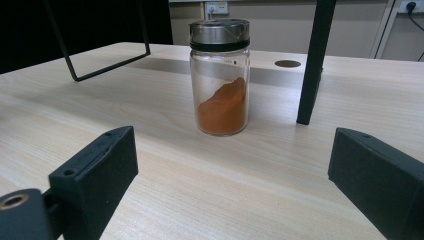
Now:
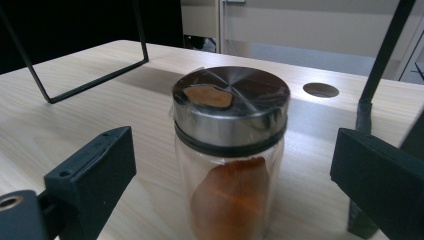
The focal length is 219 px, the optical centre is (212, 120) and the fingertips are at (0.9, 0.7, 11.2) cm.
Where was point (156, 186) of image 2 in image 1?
[172, 114]
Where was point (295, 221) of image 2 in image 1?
[264, 121]
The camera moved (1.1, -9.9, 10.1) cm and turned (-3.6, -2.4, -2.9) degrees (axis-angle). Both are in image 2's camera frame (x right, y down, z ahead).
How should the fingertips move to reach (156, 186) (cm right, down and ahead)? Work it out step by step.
In image 1: (172, 114)
Lens distortion: small
Without the rotation = (172, 114) rotated by (3.6, 2.4, 2.9) degrees = (182, 98)
Shift in y = 98 - 186 = -88 px
Pixels from centre = 98 - 120 = -22 px
Depth = (focal length × move down - pixels from centre × move ahead) / shift = (219 × (-9.9) - (-22) × 10.1) / (-88) = (-2168.1 - (-222.2)) / (-88) = -1945.9 / (-88) = 22.1 cm
Right of the camera = (x - centre x) × depth / focal length = (156 - 212) × 22.1 / 219 = -5.7 cm
Down from the camera = (y - centre y) × depth / focal length = (186 - 120) × 22.1 / 219 = 6.7 cm
From the fingertips = (right, down, depth) - fingertips = (-5.7, 6.7, 22.1) - (0.9, 0.7, 11.2) = (-6.6, 6.0, 10.9) cm
If I closed now, would that point be between the fingertips? no
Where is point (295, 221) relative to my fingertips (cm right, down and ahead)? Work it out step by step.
In image 1: (264, 121)
Lens distortion: small
Without the rotation = (264, 121) rotated by (3.6, 2.4, 2.9) degrees = (274, 110)
Shift in y = 110 - 221 = -111 px
Pixels from centre = 110 - 120 = -10 px
Depth = (focal length × move down - pixels from centre × move ahead) / shift = (219 × (-9.9) - (-10) × 10.1) / (-111) = (-2168.1 - (-101)) / (-111) = -2067.1 / (-111) = 18.6 cm
Right of the camera ≈ 7.2 cm
Down from the camera ≈ 8.7 cm
From the fingertips = (right, down, depth) - fingertips = (7.2, 8.7, 18.6) - (0.9, 0.7, 11.2) = (6.3, 8.0, 7.4) cm
If I closed now, would that point be between the fingertips? no
